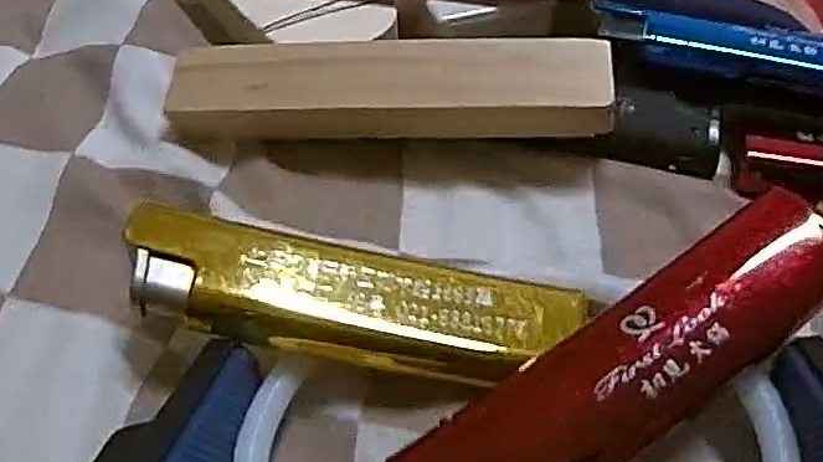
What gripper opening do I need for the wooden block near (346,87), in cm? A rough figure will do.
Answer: 2 cm.
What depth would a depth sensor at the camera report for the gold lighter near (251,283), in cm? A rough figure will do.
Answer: 11 cm.
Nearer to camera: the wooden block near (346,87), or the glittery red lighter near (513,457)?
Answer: The glittery red lighter.
